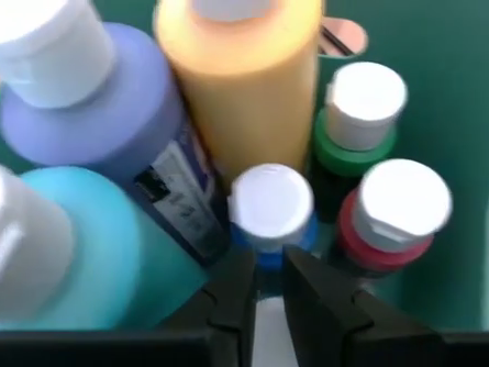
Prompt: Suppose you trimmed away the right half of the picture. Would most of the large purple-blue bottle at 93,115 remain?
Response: yes

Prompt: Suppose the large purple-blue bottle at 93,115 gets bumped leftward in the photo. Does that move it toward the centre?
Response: no

